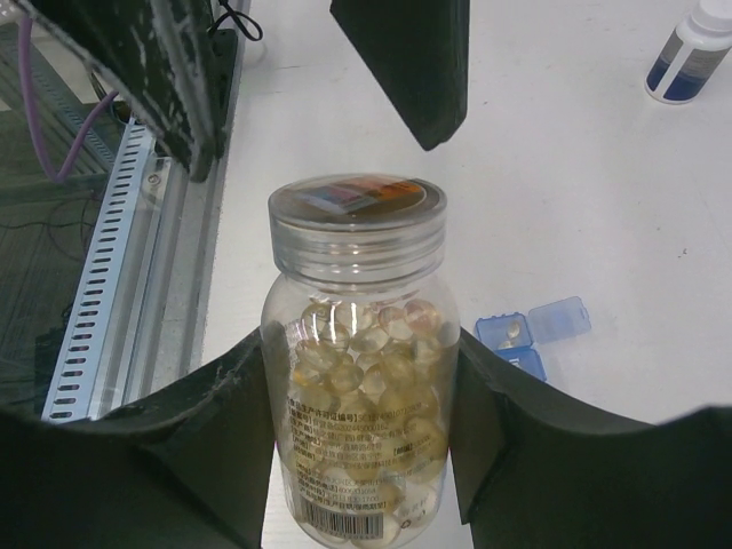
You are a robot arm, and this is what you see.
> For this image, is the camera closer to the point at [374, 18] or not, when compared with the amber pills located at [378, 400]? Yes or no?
no
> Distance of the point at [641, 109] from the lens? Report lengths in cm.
45.1 centimeters
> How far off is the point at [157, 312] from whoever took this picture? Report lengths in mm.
388 millimeters
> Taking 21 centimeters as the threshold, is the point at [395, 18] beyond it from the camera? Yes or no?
no
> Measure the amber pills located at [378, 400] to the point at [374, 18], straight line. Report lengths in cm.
11.6 centimeters
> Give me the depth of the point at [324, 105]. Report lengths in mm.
485 millimeters
